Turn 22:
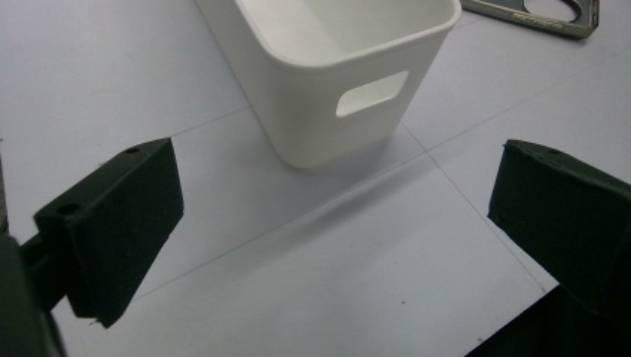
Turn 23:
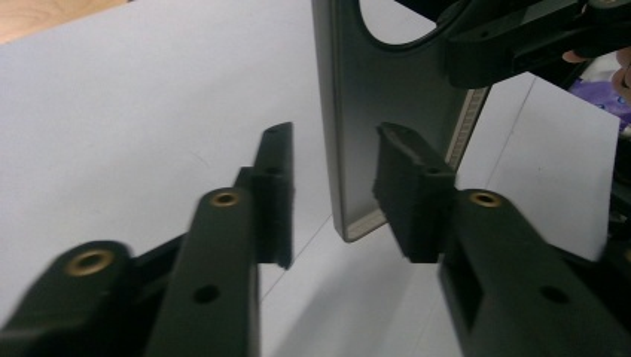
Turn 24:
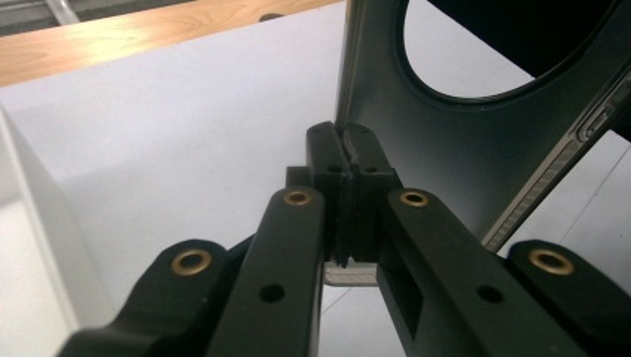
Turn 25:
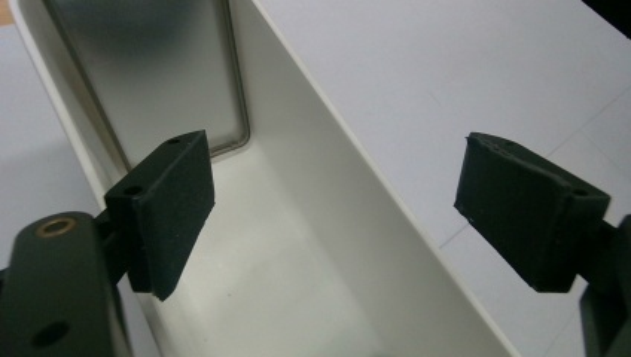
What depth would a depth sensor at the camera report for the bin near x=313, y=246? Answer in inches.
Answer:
approx. 8 inches
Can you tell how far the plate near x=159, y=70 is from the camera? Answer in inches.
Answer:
approx. 7 inches
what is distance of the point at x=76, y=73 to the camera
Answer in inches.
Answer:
approx. 6 inches
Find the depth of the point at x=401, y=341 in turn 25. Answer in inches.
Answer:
approx. 7 inches
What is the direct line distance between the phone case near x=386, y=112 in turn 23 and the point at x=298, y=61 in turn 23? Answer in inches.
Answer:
approx. 9 inches
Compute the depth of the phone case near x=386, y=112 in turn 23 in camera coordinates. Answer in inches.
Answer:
approx. 5 inches
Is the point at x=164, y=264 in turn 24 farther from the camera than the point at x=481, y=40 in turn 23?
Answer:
no
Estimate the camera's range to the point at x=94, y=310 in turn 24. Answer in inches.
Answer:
approx. 6 inches
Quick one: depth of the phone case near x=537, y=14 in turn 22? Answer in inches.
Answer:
approx. 12 inches
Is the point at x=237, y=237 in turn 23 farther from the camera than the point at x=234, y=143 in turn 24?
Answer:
no
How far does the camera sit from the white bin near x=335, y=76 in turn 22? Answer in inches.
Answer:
approx. 5 inches
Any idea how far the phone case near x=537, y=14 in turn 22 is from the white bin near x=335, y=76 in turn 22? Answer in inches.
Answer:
approx. 11 inches
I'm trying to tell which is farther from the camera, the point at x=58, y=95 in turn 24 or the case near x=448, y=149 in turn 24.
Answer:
the point at x=58, y=95 in turn 24
